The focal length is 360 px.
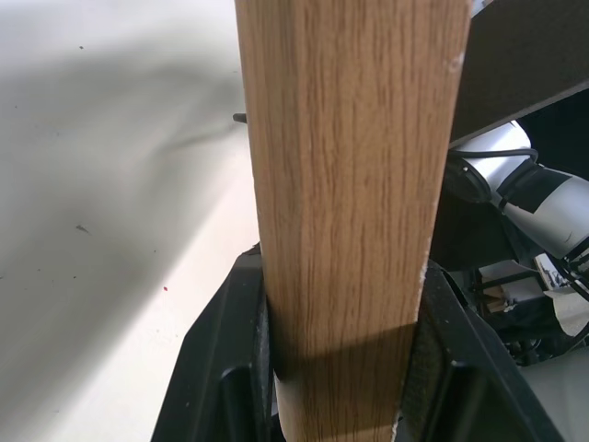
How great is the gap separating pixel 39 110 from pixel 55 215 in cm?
6.8

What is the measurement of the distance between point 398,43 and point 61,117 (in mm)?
236

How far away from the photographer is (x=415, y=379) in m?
0.072

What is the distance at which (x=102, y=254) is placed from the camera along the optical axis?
21.4 centimetres

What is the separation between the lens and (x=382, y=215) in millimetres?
62

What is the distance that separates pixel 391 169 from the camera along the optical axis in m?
0.060

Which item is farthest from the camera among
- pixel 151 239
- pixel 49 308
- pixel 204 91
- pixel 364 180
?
pixel 204 91

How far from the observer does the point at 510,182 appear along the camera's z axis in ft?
1.093

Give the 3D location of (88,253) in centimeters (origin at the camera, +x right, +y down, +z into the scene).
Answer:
(-11.8, 1.8, 20.7)

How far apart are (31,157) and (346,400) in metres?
0.214

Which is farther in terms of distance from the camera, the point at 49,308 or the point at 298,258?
the point at 49,308

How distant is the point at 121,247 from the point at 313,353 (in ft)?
0.622

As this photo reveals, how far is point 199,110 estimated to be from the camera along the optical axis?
33.1 centimetres

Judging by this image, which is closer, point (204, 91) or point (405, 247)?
point (405, 247)

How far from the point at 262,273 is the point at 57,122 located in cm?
21.1

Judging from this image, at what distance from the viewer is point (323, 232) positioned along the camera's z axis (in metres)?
0.062

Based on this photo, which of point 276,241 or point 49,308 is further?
point 49,308

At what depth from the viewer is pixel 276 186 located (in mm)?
62

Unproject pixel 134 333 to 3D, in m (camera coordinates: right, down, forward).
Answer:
(-0.094, 0.066, 0.212)

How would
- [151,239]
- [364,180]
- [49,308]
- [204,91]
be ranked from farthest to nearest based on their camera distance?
[204,91] → [151,239] → [49,308] → [364,180]

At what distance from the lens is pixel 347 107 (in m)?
0.056

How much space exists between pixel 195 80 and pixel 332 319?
33.0cm

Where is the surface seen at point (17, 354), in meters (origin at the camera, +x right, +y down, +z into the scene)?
(-0.127, 0.061, 0.165)
